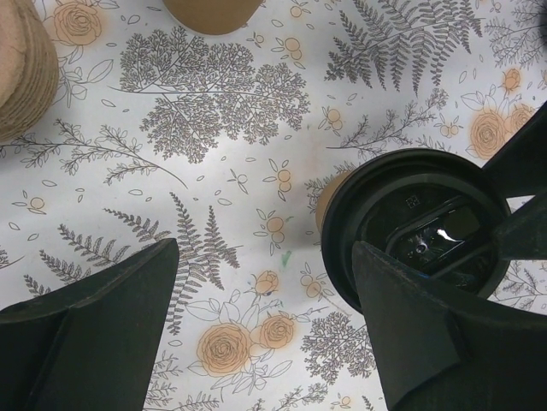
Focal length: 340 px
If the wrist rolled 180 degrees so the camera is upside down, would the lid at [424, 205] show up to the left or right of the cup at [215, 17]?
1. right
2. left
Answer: 2
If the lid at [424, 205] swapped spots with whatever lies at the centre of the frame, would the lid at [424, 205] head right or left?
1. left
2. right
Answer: 1
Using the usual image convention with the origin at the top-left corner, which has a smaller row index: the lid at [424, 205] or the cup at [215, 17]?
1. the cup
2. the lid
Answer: 1
